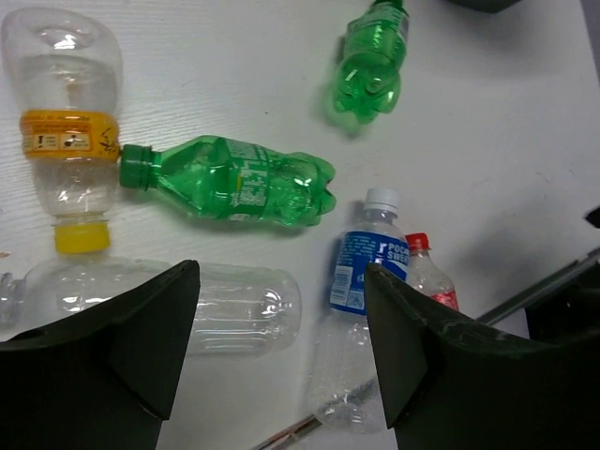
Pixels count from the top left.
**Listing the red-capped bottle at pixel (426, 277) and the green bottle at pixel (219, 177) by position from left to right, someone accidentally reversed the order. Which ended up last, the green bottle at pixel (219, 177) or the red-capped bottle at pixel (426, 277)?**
the green bottle

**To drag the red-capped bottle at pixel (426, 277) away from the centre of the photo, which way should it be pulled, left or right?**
right

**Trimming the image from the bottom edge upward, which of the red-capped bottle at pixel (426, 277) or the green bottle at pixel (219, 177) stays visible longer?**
the green bottle

